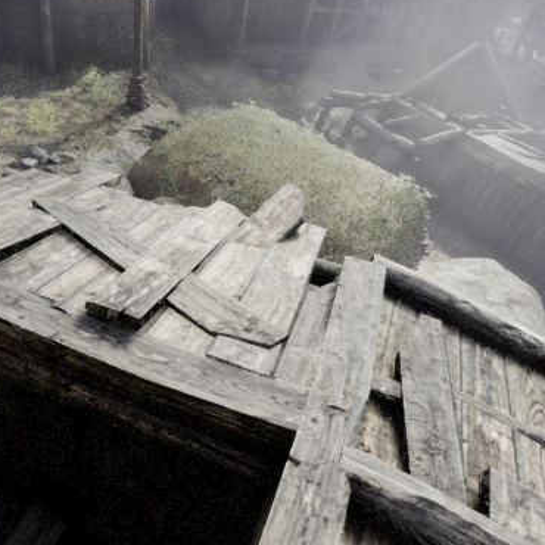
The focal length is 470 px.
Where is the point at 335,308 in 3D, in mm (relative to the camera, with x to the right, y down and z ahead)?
(498, 299, 4099)

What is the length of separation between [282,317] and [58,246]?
2.24 metres

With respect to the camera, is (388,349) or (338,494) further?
(388,349)

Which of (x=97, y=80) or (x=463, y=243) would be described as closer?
(x=97, y=80)

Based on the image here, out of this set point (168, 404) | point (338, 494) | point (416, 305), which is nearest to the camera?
point (338, 494)

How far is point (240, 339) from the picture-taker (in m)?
3.64

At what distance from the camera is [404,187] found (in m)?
17.0

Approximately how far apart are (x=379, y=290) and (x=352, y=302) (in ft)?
1.09

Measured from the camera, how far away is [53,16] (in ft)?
66.9

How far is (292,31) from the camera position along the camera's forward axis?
112 feet

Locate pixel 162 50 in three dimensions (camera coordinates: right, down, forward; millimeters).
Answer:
(-6624, -13269, 27207)

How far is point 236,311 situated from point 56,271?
5.32 feet

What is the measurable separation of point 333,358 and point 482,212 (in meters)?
21.3

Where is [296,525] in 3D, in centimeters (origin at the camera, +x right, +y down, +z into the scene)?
(11, 136, 262)

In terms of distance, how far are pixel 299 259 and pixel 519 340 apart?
214 centimetres

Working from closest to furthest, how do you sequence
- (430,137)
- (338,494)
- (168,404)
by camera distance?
(338,494) < (168,404) < (430,137)

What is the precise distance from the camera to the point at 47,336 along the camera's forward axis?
10.7ft

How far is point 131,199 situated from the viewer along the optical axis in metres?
5.80

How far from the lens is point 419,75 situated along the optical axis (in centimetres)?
3823

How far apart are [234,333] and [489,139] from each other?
2340 centimetres

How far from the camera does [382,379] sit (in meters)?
3.72

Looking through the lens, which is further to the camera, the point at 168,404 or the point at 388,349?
the point at 388,349

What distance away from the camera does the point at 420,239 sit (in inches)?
742
